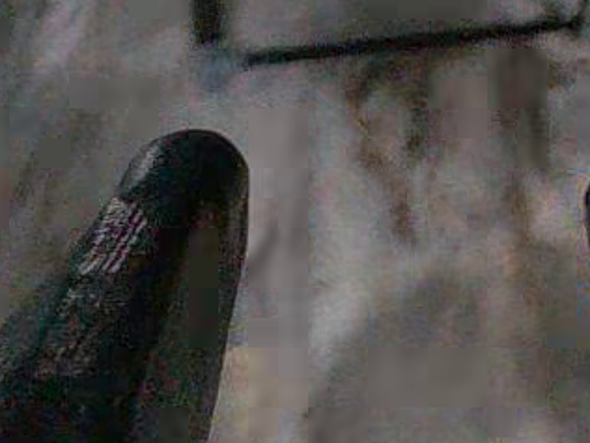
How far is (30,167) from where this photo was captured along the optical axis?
87.6 centimetres

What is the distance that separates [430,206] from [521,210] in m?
0.113

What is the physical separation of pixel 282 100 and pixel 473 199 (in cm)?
26.6

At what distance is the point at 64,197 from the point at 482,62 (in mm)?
564

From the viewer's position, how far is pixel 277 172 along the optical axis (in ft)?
2.927

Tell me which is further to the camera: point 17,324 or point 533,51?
point 533,51

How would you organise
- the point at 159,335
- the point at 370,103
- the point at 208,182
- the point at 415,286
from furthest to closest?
1. the point at 370,103
2. the point at 415,286
3. the point at 208,182
4. the point at 159,335

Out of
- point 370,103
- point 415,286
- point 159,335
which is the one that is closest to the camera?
point 159,335

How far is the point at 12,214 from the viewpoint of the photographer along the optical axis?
84.3cm

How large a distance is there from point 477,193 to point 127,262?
86.4 cm

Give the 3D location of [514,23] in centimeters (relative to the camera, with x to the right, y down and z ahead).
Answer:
(30.1, -27.1, 100.1)

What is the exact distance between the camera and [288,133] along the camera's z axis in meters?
0.922

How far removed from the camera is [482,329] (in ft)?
2.655

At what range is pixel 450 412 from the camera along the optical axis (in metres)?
0.760

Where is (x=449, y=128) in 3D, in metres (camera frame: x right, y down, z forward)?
(0.196, -0.118, 0.949)

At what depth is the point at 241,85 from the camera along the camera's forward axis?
0.957m

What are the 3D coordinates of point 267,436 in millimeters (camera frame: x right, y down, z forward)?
(-23, 198, 737)

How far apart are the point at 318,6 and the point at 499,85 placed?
0.898 ft

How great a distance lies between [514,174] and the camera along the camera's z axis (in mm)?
918

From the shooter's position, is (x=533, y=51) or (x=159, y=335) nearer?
(x=159, y=335)

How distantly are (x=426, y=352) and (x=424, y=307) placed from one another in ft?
0.165

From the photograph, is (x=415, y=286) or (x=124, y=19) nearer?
(x=415, y=286)

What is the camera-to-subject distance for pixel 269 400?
755 millimetres
